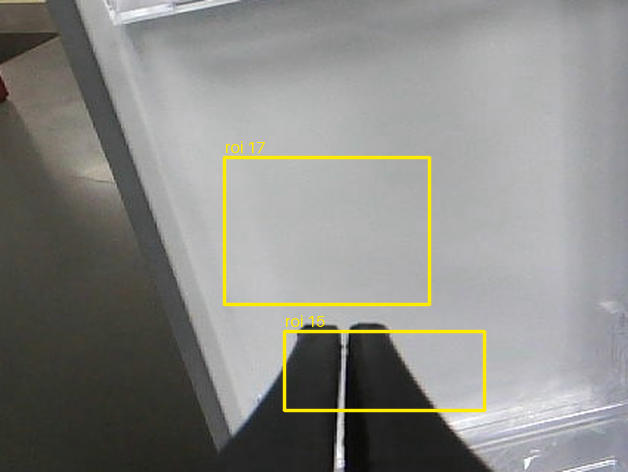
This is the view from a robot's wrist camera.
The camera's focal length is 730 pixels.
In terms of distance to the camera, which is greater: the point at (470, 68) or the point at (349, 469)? point at (470, 68)
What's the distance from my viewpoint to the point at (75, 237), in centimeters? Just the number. 253.9
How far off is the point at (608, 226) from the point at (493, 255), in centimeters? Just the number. 7.6
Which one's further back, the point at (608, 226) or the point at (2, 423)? point at (2, 423)
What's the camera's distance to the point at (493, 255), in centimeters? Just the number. 46.6
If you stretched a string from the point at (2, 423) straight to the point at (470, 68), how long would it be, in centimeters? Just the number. 177.1
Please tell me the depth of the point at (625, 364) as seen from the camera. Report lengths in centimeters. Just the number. 51.7
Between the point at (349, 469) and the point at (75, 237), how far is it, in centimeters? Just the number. 257.3
